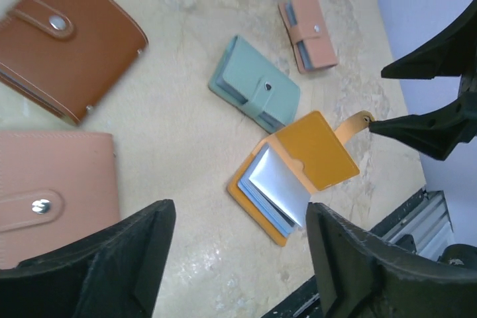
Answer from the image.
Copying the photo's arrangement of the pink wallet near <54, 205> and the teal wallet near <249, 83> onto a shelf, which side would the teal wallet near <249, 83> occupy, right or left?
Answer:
Right
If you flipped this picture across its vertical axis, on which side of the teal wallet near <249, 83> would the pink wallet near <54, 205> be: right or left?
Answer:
Right
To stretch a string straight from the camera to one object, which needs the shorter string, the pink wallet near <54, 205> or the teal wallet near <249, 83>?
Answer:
The pink wallet
